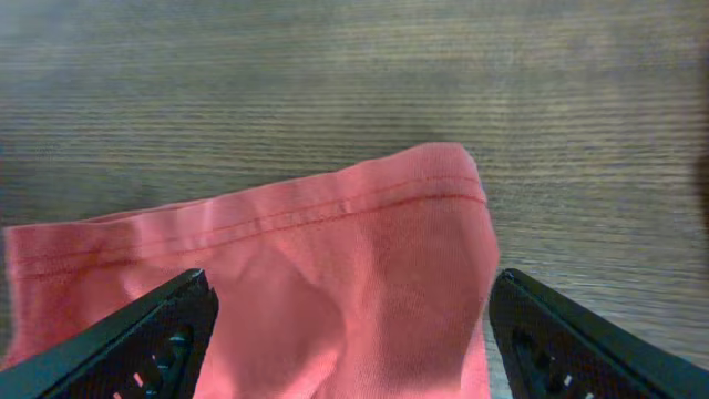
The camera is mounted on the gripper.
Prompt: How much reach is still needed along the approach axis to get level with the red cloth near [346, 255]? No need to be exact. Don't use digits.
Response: four centimetres

